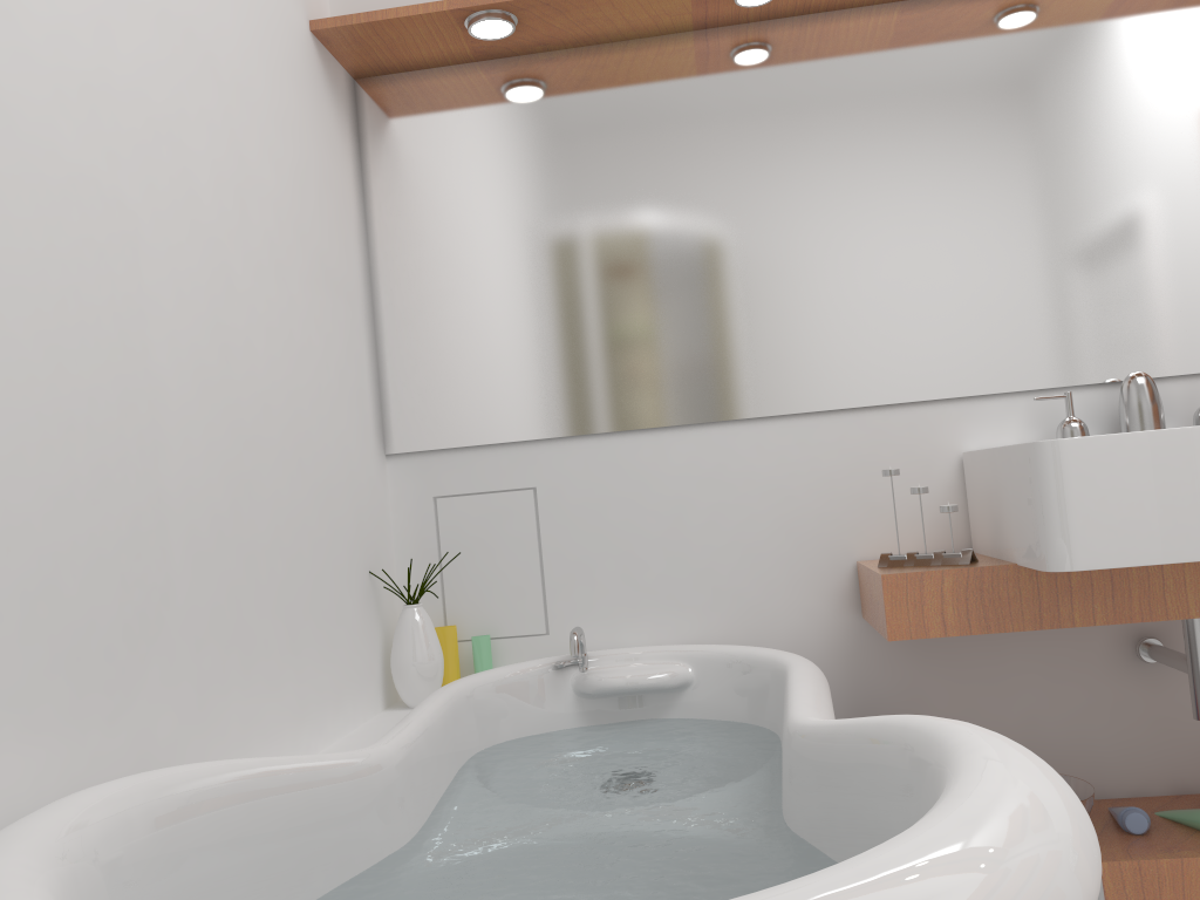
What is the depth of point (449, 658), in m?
2.312
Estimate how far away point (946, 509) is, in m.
2.012
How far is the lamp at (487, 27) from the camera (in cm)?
221.1
